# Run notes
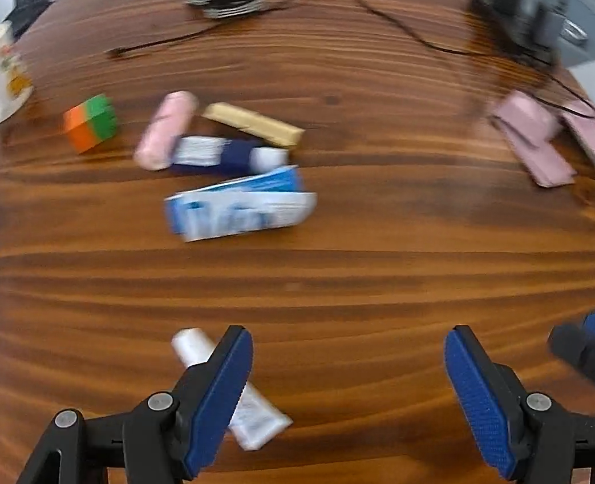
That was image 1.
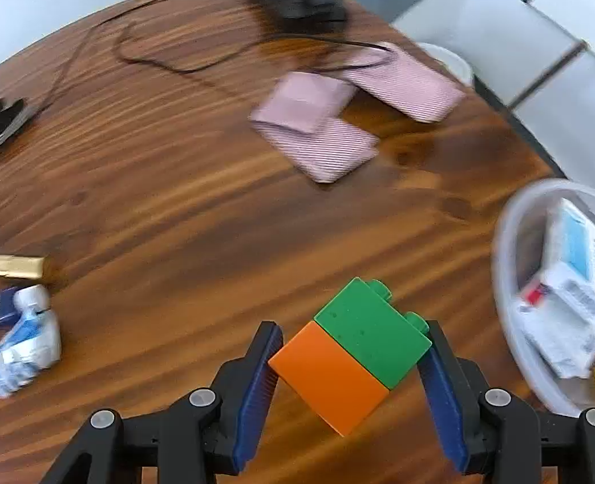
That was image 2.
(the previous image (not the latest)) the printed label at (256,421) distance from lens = 7.1 inches.
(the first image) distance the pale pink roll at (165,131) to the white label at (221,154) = 2.2 inches.
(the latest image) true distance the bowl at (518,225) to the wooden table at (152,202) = 11.4 inches.
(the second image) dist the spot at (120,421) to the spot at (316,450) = 5.9 inches.
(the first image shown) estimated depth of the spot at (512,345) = 8.4 inches.
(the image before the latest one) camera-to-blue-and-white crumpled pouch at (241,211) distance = 8.8 inches.
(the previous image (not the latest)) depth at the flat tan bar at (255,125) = 10.5 inches.
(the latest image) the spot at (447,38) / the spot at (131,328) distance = 61.9 inches.
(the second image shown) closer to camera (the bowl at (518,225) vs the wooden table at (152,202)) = The bowl.
